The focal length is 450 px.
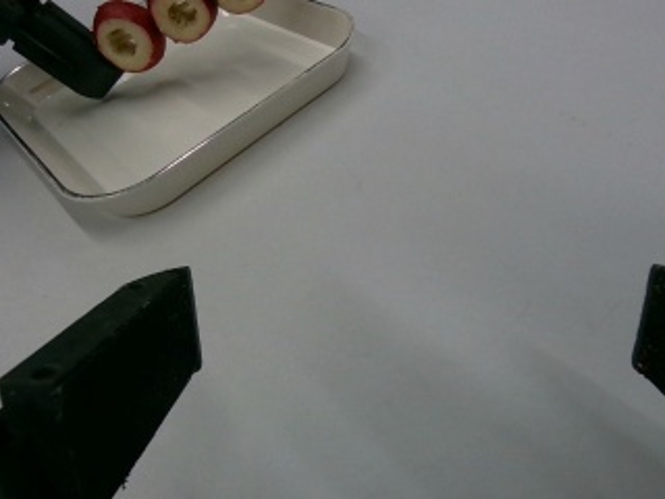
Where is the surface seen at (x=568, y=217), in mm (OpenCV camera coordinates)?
(79, -11, 144)

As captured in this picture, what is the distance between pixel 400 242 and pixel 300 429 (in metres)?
0.067

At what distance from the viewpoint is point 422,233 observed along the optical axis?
0.503 feet

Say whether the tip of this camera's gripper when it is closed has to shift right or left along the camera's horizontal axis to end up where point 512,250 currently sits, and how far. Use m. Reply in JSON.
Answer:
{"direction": "right", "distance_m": 0.039}

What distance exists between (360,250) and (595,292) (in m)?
0.074

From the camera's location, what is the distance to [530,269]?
0.445 feet

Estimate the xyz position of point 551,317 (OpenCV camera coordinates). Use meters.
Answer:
(0.063, 0.019, 0.125)

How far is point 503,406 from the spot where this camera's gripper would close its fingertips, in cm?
4.3

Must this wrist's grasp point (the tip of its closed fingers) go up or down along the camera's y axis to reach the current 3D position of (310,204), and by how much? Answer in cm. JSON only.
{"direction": "up", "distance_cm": 2.3}

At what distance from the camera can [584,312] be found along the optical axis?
0.404 ft

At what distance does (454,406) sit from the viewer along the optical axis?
11.7 centimetres

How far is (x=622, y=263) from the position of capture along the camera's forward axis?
0.129 metres

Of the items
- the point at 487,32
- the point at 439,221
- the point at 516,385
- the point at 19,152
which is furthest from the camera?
the point at 19,152

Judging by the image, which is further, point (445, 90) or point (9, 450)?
point (445, 90)

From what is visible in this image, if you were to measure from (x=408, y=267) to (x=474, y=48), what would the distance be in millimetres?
129

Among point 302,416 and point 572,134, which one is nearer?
point 302,416

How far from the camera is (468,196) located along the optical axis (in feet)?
0.521

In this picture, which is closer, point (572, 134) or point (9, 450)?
point (9, 450)

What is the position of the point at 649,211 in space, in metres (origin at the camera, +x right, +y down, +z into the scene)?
(0.103, -0.013, 0.138)

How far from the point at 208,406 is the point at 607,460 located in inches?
4.16

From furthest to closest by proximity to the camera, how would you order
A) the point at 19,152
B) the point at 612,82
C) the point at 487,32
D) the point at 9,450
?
the point at 19,152 → the point at 487,32 → the point at 612,82 → the point at 9,450

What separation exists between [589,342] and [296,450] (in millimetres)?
84

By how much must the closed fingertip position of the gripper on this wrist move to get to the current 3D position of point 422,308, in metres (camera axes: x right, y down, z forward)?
(0.009, 0.012, 0.025)

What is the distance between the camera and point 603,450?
0.335 ft

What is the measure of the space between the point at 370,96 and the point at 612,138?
0.337ft

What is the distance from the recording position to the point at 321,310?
0.144m

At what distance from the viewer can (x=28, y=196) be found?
216 millimetres
